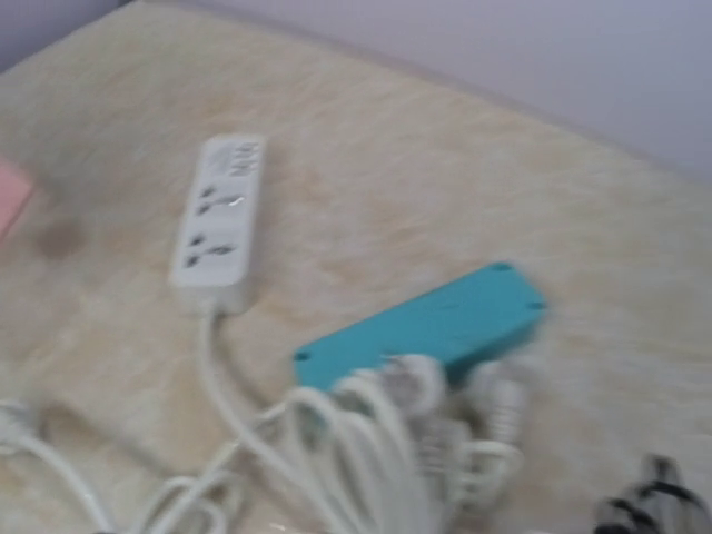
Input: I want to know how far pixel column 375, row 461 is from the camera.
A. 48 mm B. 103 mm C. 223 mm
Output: C. 223 mm
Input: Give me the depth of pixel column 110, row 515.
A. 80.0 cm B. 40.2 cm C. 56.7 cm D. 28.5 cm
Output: D. 28.5 cm
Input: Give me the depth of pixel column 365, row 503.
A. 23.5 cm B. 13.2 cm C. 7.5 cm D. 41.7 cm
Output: A. 23.5 cm
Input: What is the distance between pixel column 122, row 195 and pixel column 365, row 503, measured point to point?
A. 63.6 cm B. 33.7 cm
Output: B. 33.7 cm
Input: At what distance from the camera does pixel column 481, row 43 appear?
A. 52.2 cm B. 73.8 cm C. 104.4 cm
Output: A. 52.2 cm
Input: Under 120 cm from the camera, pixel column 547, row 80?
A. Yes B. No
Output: A. Yes
